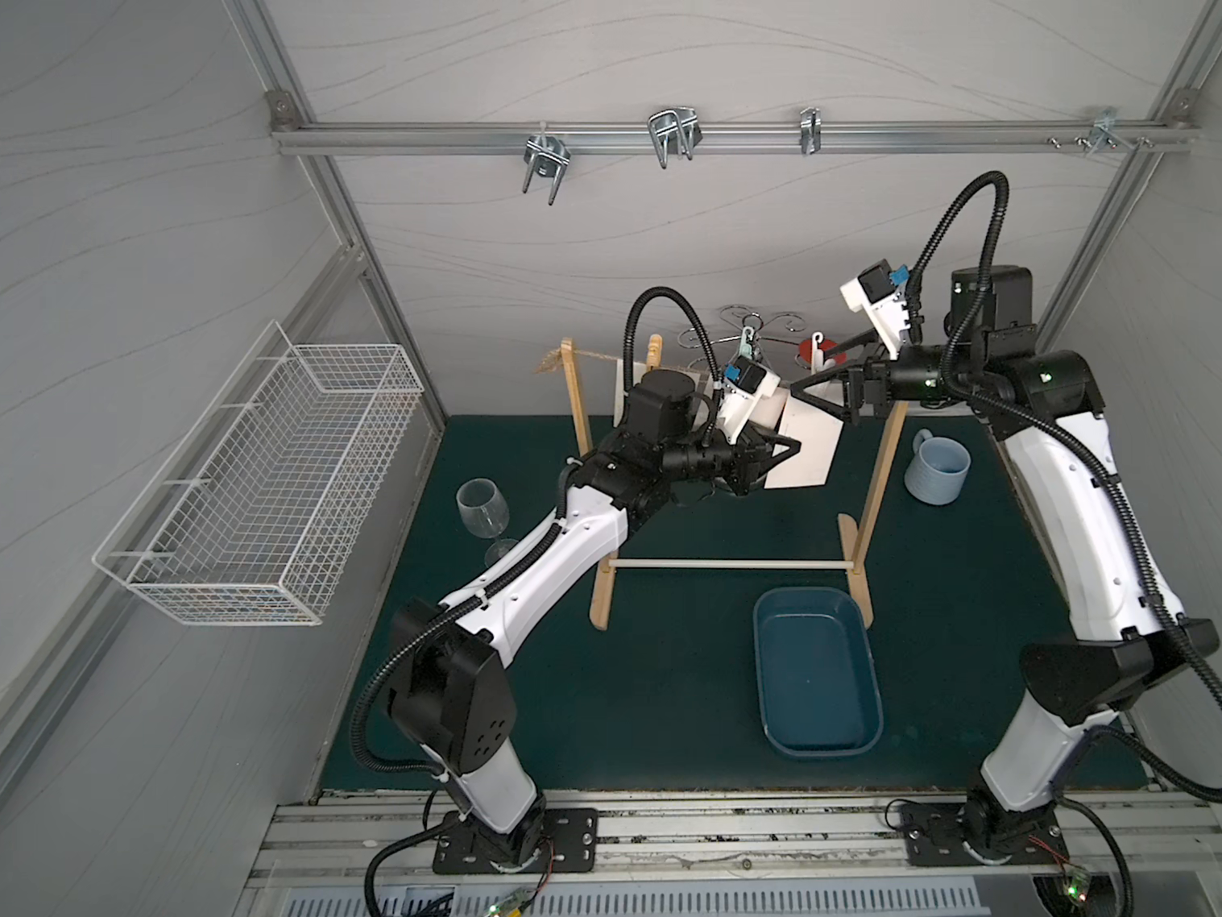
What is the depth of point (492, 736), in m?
0.48
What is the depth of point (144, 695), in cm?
58.3
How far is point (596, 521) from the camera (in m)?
0.55
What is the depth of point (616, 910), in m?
0.71
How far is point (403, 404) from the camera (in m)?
0.78
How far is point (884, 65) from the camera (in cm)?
77.2
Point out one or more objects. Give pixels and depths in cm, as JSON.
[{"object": "aluminium crossbar", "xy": [1109, 134], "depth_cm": 78.3}, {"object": "white wire basket", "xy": [271, 518], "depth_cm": 69.0}]
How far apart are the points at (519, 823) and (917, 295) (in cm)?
69.2
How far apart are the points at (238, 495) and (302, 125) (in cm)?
50.6
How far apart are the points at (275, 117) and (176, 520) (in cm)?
54.9
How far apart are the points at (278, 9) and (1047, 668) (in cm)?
113.0
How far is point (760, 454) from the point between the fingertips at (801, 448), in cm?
9.8
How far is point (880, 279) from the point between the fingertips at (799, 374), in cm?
14.0
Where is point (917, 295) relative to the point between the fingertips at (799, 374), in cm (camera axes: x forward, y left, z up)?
-9.0, -10.2, 6.3
